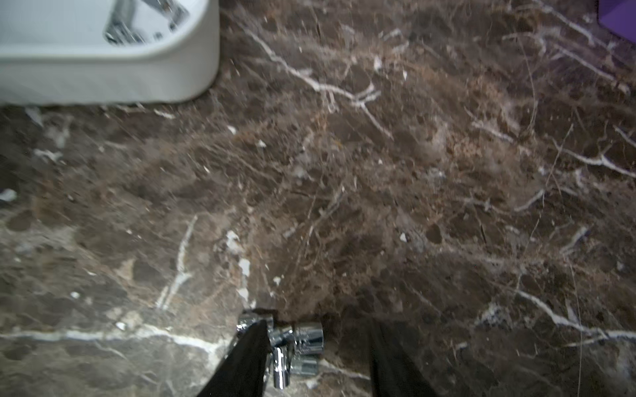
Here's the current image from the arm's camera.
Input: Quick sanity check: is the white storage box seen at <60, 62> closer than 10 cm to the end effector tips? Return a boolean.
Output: False
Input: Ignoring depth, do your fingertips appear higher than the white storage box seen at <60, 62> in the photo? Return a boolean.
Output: False
